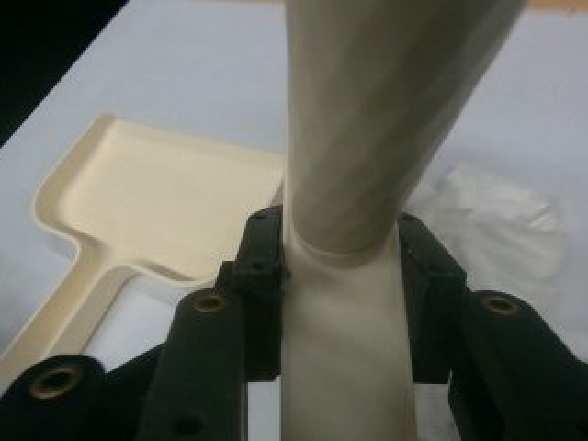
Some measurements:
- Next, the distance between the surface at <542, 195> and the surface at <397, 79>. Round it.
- About 20 cm apart.
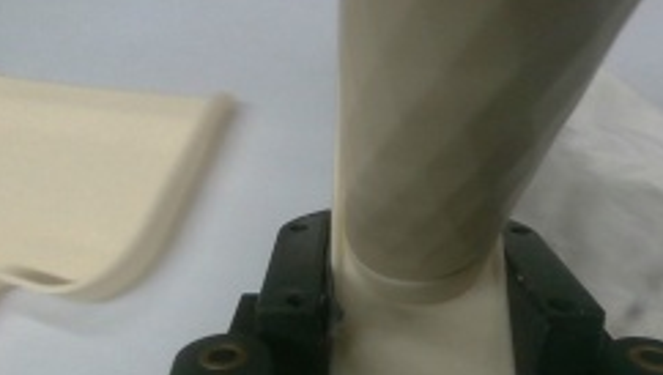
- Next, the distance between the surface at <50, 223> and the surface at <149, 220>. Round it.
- About 6 cm apart.
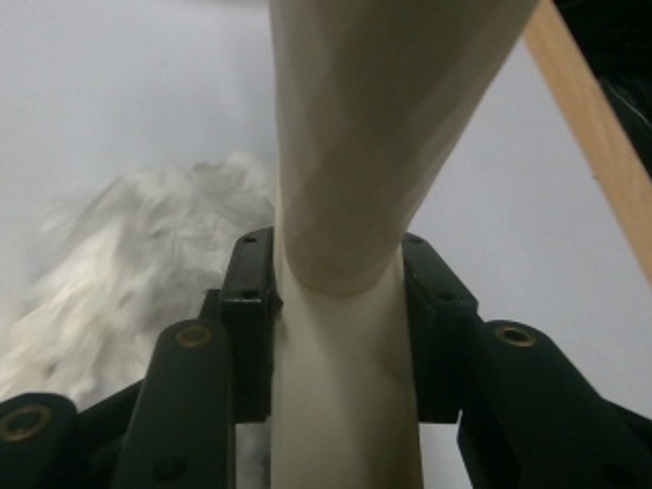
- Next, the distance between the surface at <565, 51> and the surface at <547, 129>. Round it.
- About 13 cm apart.
